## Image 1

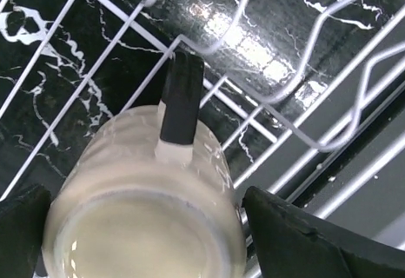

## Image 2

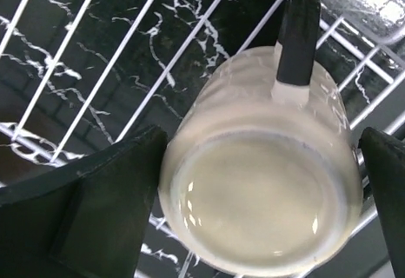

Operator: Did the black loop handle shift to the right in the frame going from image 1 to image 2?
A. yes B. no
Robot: A
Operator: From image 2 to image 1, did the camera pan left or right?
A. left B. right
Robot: B
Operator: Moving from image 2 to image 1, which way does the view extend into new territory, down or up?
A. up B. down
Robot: A
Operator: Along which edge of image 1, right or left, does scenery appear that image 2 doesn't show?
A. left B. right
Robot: B
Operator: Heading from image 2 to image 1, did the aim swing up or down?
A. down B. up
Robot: B
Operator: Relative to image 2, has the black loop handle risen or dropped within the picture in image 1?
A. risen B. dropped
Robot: B
